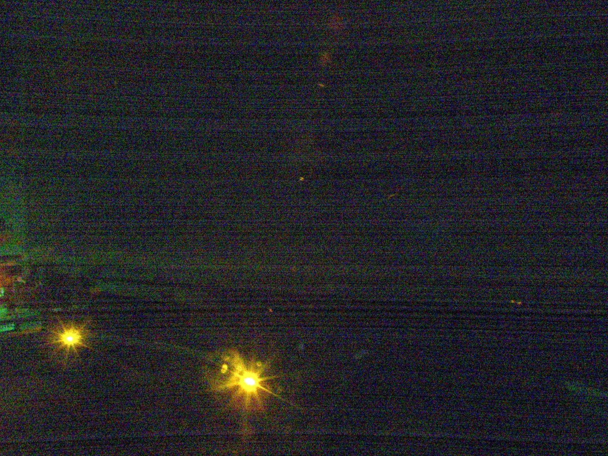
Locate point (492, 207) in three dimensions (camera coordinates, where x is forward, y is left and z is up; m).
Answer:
(1.38, -0.67, 0.07)

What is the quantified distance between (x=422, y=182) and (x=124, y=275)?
2058mm

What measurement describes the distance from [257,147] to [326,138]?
0.47 metres

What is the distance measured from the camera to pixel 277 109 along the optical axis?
1802mm

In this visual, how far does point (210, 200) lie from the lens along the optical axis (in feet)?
6.65

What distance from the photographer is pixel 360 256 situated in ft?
5.16

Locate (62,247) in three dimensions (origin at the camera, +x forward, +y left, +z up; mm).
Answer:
(2880, 1944, -152)

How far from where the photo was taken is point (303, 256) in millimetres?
1704

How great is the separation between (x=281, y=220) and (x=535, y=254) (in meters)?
1.03

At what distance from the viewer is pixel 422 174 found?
1.52 meters

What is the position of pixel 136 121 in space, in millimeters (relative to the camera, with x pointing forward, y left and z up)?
(2429, 1115, 681)

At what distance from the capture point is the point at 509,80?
1.37 metres

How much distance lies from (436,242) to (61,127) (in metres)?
2.95

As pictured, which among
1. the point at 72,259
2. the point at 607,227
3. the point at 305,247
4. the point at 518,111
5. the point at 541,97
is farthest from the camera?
the point at 72,259

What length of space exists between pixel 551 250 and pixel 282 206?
1.06 m

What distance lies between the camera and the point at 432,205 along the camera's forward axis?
4.96ft

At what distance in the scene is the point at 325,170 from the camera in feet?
5.62

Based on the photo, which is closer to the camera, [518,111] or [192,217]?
[518,111]

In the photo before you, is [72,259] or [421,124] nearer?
[421,124]

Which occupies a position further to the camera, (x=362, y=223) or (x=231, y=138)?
(x=231, y=138)

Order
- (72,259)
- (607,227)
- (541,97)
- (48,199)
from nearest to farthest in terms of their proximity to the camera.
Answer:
(607,227), (541,97), (72,259), (48,199)

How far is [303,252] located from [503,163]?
0.85 meters

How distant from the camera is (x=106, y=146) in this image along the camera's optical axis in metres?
2.56
